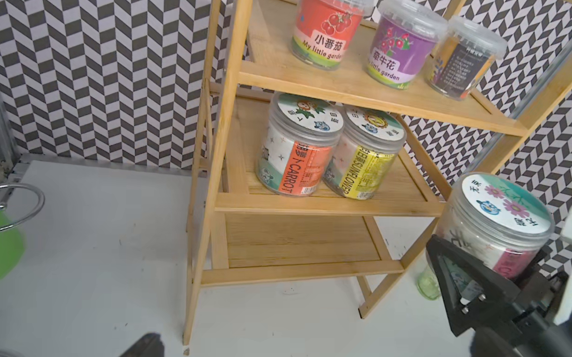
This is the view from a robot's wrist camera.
Question: How far is the surface at [65, 300] from me, looking through this camera?
[a] 20.1 in [b] 49.4 in [c] 12.8 in [d] 31.5 in
Answer: [a] 20.1 in

Question: The surface at [404, 194] is how far from the camera?
[a] 35.2 in [b] 17.0 in
Answer: [b] 17.0 in

Question: What distance separates the surface at [254, 256] from the camera?
[a] 10.3 in [b] 17.9 in
Answer: [b] 17.9 in

Question: For the surface at [62, 14] and the surface at [256, 33], which is farther from the camera?
[a] the surface at [256, 33] [b] the surface at [62, 14]
Answer: [b] the surface at [62, 14]

Question: The surface at [94, 79] is how far from the camera?
[a] 32.8 in [b] 23.3 in [c] 16.6 in
Answer: [b] 23.3 in

Question: Report the depth value at the surface at [183, 279].
[a] 22.8 in [b] 40.9 in
Answer: [a] 22.8 in

Question: Work out how far the surface at [62, 14] is from the surface at [256, 33].
[a] 16.8 in [b] 35.1 in
Answer: [a] 16.8 in

